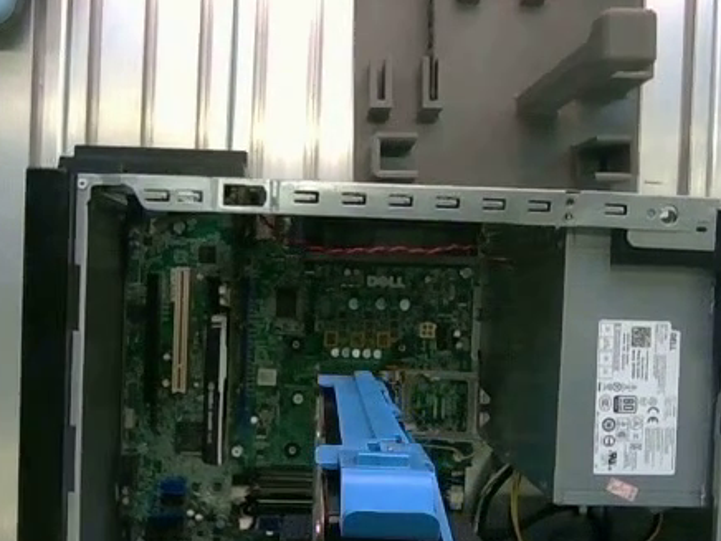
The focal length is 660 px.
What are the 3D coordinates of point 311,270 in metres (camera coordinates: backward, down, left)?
(-0.461, 0.000, 0.035)

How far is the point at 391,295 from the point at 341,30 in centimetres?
19.7

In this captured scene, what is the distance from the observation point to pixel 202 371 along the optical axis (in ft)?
1.486

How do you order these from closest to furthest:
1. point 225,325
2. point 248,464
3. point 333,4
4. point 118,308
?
point 225,325 → point 118,308 → point 248,464 → point 333,4

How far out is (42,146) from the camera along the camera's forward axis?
1.528 feet

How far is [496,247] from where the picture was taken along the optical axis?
0.439 m

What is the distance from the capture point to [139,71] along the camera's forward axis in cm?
47.2

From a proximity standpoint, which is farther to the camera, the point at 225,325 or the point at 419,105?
the point at 419,105

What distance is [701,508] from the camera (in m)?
0.340

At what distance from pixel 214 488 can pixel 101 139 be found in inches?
10.34

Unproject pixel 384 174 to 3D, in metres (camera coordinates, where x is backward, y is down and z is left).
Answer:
(-0.442, -0.064, -0.016)

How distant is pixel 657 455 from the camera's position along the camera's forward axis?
0.332 meters

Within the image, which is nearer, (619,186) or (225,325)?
(225,325)

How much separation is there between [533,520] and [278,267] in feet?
0.856

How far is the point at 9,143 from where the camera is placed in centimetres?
46.4

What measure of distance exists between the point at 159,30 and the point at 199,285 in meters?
0.189

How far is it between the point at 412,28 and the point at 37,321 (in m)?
0.329

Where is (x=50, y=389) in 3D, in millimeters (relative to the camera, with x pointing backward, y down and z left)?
(-294, 55, 144)

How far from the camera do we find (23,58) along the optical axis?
46.6 centimetres

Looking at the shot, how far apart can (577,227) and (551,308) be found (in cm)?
4.5

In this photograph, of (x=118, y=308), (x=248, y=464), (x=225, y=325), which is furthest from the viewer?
(x=248, y=464)

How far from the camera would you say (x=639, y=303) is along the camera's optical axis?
0.334m

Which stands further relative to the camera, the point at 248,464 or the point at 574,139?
the point at 574,139
